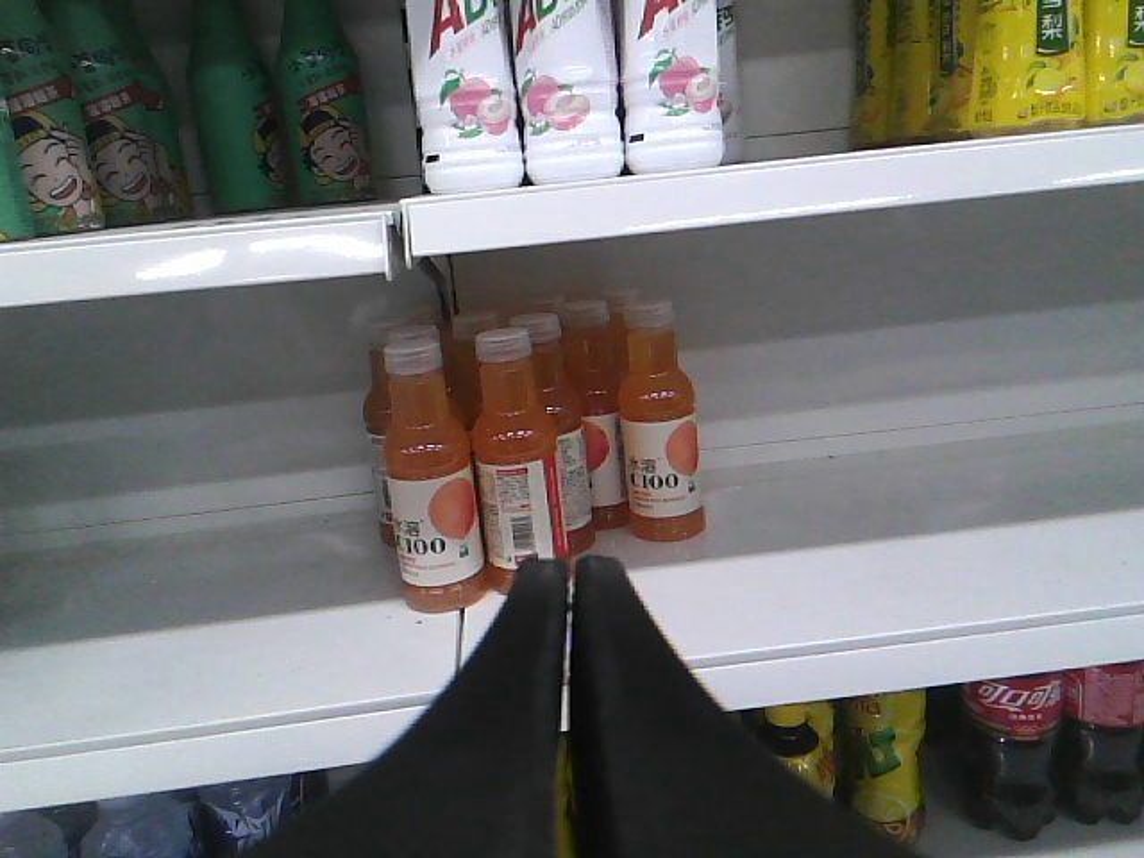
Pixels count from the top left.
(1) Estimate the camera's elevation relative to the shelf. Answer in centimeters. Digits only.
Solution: 32.1
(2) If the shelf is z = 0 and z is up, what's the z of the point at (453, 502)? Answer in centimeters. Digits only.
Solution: 8.3
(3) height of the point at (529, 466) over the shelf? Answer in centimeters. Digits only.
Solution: 10.2
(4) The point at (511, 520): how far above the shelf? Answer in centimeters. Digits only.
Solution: 6.2
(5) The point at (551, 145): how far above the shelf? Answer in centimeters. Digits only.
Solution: 32.1
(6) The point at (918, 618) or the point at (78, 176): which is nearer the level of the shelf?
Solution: point at (918, 618)
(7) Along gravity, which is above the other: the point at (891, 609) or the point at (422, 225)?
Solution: point at (422, 225)
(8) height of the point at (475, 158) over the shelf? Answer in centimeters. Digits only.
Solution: 31.8
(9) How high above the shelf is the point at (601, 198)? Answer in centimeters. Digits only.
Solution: 29.2
